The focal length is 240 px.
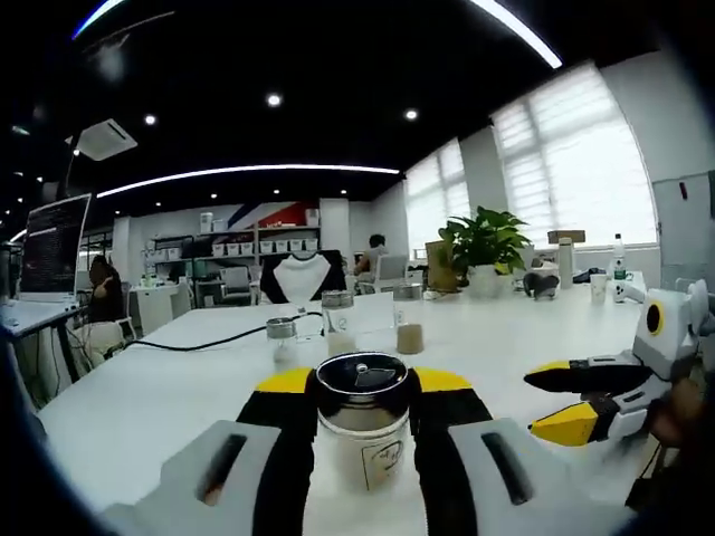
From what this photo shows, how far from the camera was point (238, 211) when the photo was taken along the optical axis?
15.744 ft

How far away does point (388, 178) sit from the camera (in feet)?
15.894

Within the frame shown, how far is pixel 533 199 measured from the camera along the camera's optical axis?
193.1 centimetres

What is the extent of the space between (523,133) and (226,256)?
5.546 m

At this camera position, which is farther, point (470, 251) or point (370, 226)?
point (370, 226)

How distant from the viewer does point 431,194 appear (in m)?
3.643

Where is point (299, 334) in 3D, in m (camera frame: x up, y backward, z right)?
(-0.167, -0.544, -0.160)

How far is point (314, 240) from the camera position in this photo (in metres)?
5.026

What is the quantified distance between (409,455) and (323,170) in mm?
4887

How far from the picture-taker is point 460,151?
9.234ft

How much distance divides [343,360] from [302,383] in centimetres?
3.1

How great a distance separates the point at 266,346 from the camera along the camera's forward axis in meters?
0.458

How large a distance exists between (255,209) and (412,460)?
18.509 ft

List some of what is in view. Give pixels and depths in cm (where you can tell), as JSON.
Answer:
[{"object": "seasoning bottle", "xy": [363, 430], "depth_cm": 8.4}, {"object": "long white table", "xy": [156, 391]}]

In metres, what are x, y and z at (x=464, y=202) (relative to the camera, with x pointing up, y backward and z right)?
(0.878, -2.961, 1.367)

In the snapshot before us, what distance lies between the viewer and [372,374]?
0.346 ft

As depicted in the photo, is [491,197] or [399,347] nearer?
[399,347]

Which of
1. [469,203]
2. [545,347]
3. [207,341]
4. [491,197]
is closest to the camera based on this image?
[545,347]
